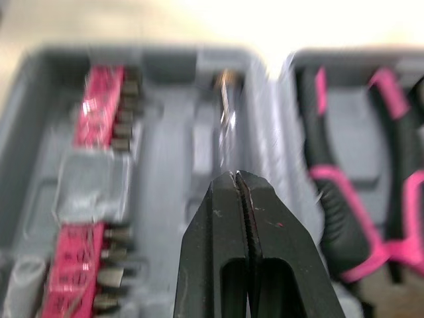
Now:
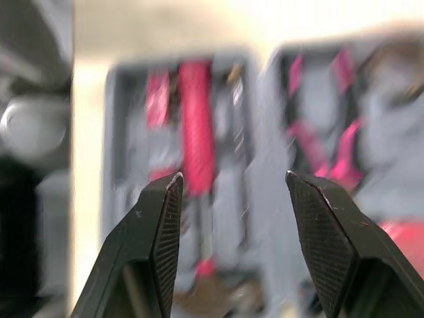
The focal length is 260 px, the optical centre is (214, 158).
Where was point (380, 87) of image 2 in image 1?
out of view
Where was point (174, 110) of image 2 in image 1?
[126, 123]
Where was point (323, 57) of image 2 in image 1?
[356, 74]
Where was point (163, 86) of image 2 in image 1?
[113, 83]
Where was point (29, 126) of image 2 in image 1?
out of view
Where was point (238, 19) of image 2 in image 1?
[236, 18]
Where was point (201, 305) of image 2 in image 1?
out of view
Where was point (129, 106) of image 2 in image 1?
[53, 112]
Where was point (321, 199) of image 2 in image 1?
on the gripper
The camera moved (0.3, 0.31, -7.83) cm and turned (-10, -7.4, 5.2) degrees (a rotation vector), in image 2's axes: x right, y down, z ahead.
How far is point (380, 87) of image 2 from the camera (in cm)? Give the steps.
Same point in image 1: out of view, so can't triangulate
Depth by eye ~ 18.0 cm
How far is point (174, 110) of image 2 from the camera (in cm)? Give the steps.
Same point in image 1: (126, 123)
Lens distortion: small
Corrected for the turn = (126, 123) rotated by (10, 7.4, -5.2) degrees = (155, 84)
Parallax in y = 84 - 110 = -26 px
Pixels from centre = 84 - 158 = -74 px
Depth = (focal length * move down - pixels from centre * move ahead) / parallax = (260 * 0.31 - (-74) * (-7.83)) / (-26) = (80.6 - 579.42) / (-26) = -498.82 / (-26) = 19.2 cm
